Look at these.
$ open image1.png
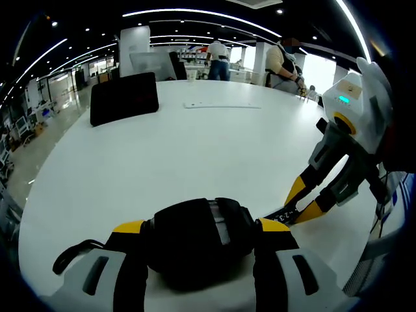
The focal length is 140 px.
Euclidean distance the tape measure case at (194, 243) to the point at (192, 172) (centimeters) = 15.7
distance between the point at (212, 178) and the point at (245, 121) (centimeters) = 25.2
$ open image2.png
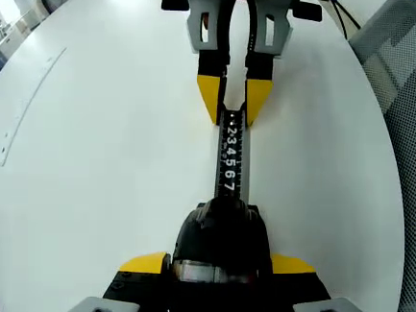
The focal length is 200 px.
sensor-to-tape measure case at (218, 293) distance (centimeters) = 7.1
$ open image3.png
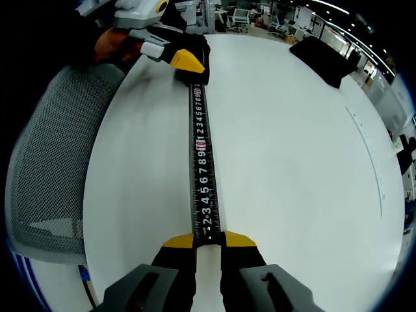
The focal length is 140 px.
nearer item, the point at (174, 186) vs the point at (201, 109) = point at (174, 186)
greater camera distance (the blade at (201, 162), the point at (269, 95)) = point at (269, 95)
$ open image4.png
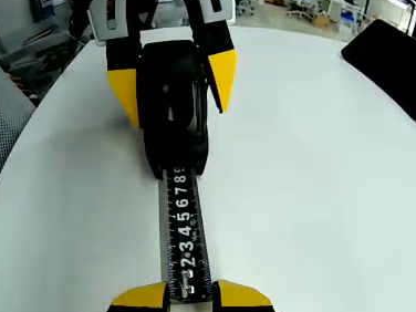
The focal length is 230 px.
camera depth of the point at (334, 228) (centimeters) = 15.1
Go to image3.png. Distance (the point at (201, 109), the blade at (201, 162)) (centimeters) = 8.1
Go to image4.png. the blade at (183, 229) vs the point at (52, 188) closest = blade at (183, 229)
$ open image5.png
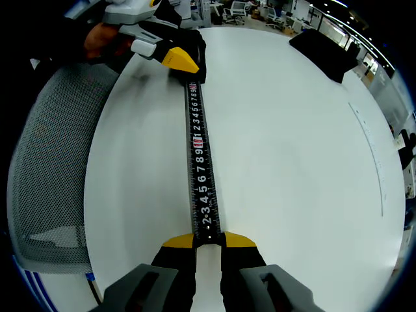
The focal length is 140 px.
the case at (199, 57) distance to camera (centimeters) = 15.7
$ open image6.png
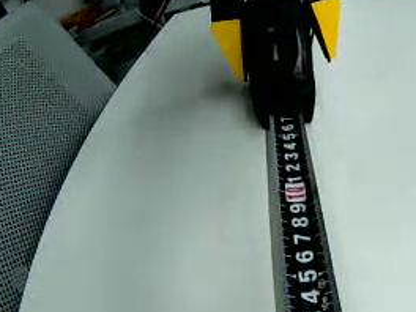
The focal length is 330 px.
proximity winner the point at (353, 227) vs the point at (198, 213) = point at (353, 227)
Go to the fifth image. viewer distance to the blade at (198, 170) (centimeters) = 12.8
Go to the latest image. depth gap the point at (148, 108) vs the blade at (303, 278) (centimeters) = 18.7
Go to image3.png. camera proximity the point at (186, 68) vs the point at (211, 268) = point at (211, 268)
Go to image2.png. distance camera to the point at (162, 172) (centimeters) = 18.8
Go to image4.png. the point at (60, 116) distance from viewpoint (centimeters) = 24.2
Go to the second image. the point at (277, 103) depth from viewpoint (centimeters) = 20.7
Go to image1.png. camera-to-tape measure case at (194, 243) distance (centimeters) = 6.5
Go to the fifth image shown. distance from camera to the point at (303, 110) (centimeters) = 17.0
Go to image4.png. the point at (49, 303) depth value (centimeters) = 10.4
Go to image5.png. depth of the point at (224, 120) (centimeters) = 16.8
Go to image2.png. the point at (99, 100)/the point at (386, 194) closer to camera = point at (386, 194)
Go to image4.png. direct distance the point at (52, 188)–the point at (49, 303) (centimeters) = 10.0
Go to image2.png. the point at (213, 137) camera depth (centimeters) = 19.7
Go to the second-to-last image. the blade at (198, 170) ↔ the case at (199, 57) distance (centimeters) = 16.5
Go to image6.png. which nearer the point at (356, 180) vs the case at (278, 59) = point at (356, 180)
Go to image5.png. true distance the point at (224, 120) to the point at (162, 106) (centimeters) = 9.6
